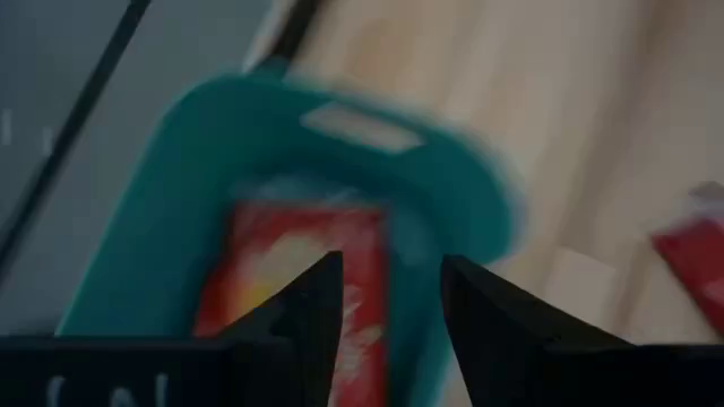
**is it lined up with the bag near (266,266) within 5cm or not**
No

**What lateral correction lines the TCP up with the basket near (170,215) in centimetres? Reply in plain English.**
Seen from the wrist camera, the basket near (170,215) is offset from the fingertips by 11.7cm to the left.

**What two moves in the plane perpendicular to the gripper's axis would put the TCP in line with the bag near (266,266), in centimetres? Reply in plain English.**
Aligning the claw with the bag near (266,266) in the gripper frame takes 7.2cm to the left and 5.7cm down.

